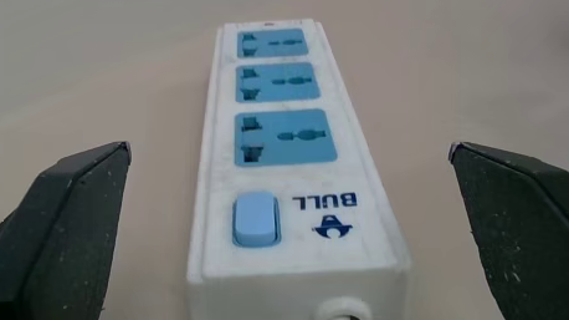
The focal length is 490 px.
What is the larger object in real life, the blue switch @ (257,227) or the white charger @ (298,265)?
white charger
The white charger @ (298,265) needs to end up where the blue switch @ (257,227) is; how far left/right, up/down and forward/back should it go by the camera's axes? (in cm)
left 1.0, then up 0.8, then forward 0.8
